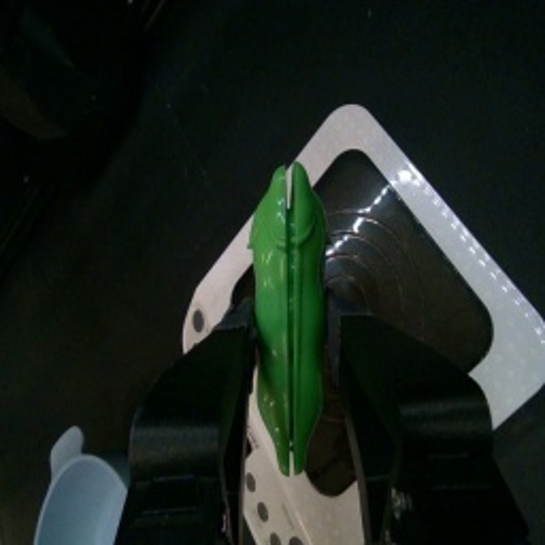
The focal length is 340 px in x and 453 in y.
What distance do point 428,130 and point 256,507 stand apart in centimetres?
19.5

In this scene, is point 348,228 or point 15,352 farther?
point 15,352

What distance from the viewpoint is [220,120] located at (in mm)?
261

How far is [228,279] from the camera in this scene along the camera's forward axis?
0.227 m

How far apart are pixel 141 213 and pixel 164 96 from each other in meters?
0.081

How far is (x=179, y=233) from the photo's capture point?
266mm

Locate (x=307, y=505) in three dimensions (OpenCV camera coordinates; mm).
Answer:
(19, 98, 185)

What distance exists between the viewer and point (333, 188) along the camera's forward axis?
0.206m

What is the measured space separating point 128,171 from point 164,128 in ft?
0.158

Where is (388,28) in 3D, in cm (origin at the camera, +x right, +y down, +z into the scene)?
(7.2, -11.4, 20.8)

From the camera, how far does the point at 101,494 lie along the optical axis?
267mm

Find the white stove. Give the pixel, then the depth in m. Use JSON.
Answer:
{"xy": [437, 267], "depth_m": 0.175}

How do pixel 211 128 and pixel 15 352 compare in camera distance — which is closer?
pixel 211 128

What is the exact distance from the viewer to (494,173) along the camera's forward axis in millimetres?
170

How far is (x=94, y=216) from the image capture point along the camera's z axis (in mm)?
322

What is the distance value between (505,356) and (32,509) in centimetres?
39.4

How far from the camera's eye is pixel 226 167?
252mm

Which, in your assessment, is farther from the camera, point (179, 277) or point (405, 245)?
point (179, 277)
